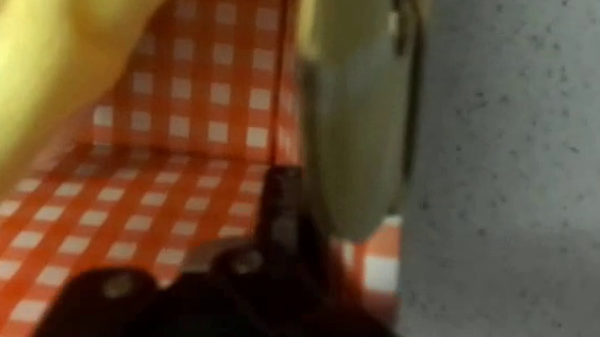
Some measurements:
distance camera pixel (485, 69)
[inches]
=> 7.9 in.
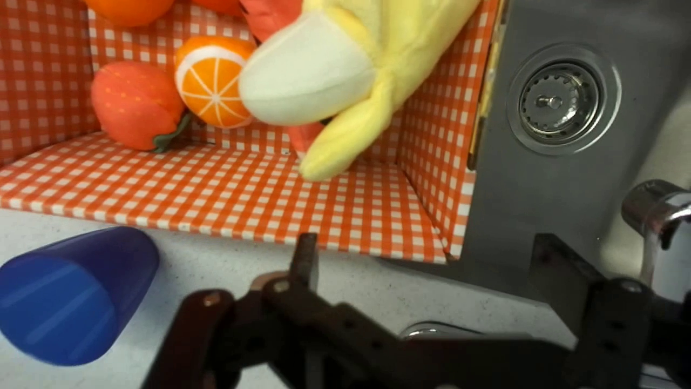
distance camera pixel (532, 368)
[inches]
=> 3.4 in.
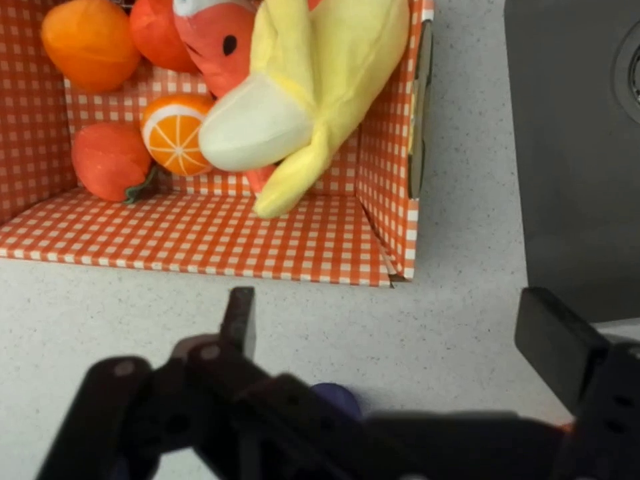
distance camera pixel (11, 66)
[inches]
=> 11.5 in.
